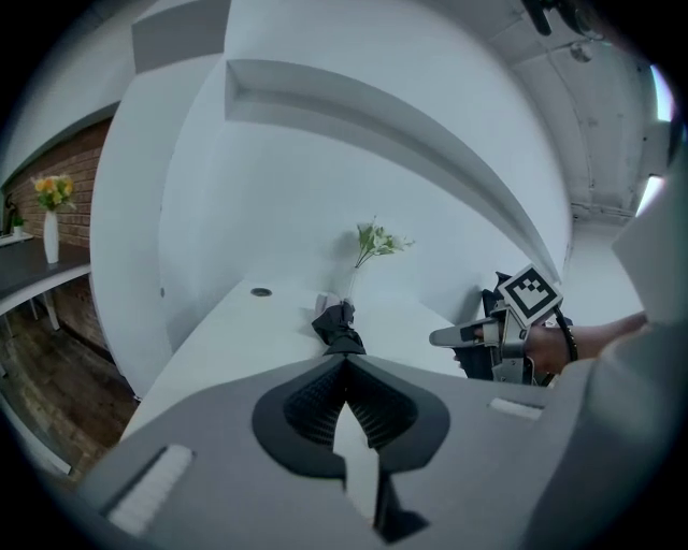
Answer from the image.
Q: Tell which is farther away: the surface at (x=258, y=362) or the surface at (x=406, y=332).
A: That would be the surface at (x=406, y=332).
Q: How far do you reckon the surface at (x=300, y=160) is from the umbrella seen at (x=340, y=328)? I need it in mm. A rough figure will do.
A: They're about 540 millimetres apart.
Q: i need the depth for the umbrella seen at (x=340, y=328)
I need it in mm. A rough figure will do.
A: About 302 millimetres.
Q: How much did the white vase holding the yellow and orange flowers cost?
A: The photo can't show what the vase cost.
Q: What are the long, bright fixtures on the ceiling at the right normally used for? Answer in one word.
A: Lighting
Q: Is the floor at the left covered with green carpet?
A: No, it looks like brown wood.
